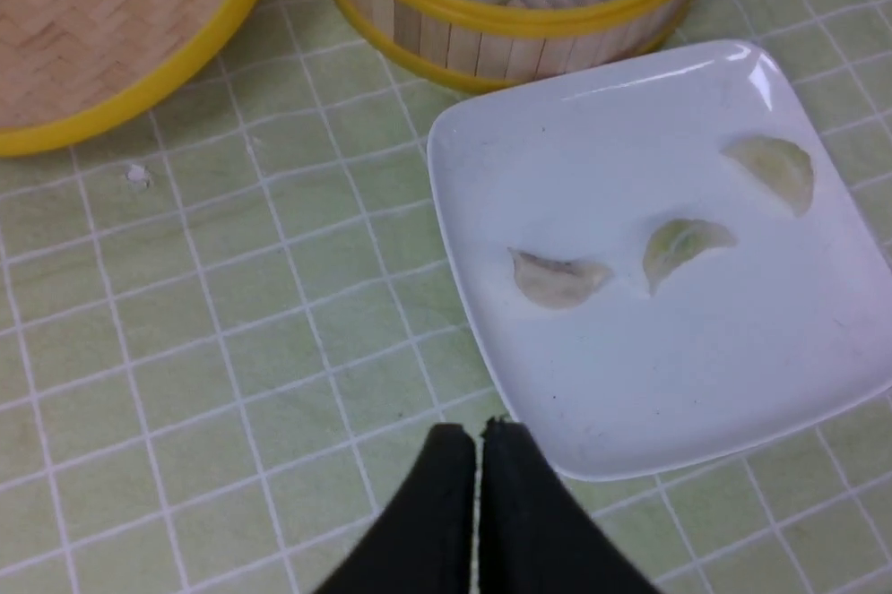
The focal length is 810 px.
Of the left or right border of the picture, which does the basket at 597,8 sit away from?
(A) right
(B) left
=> (B) left
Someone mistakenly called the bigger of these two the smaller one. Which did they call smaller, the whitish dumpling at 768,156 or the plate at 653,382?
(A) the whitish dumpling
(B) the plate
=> (B) the plate
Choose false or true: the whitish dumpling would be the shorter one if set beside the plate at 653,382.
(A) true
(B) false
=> (A) true
